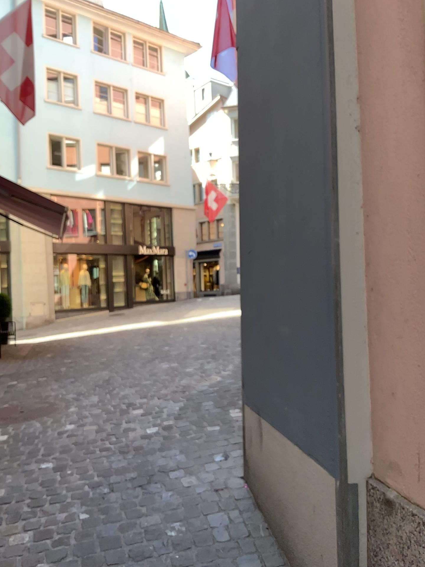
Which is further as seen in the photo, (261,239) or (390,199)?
(261,239)

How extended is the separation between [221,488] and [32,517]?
96 cm

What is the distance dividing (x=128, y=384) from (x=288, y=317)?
3.31m

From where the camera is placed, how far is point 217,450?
2.99 metres

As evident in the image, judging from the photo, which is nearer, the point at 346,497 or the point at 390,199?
the point at 390,199

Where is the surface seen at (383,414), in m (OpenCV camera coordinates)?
(0.53, 0.40, 1.47)

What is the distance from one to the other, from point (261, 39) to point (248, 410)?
5.87 feet

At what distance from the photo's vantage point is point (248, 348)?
2.46 metres

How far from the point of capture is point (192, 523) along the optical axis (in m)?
2.26

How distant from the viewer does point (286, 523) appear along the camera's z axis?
1987mm

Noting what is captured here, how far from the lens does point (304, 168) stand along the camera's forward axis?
1.74 m

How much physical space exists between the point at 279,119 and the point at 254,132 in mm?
298

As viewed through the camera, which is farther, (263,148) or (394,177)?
(263,148)

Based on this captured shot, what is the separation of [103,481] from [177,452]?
1.64 ft

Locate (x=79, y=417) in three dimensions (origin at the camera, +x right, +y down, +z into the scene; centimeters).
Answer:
(-108, 109, 391)

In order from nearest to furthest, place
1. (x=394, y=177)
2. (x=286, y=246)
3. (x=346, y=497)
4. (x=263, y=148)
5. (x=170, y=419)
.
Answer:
(x=394, y=177)
(x=346, y=497)
(x=286, y=246)
(x=263, y=148)
(x=170, y=419)

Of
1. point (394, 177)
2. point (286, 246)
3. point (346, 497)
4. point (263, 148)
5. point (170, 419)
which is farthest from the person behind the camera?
point (170, 419)

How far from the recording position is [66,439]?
11.2 ft

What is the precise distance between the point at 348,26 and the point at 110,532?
7.48ft

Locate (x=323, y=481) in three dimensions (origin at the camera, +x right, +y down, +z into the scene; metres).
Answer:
(0.38, 0.68, 1.65)

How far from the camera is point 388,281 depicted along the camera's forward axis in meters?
1.43

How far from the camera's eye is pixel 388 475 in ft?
4.76

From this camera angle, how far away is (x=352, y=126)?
61.3 inches
